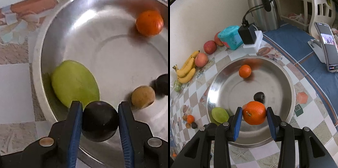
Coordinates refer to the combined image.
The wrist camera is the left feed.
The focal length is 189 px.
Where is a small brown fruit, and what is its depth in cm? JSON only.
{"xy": [143, 97], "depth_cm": 19.0}
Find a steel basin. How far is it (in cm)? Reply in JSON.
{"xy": [64, 25], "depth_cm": 20.2}
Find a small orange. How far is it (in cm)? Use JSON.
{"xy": [149, 22], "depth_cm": 23.2}
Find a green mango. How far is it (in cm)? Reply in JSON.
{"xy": [75, 85], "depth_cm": 15.8}
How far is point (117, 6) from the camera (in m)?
0.25
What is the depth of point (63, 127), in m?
0.09
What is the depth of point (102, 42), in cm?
22.8
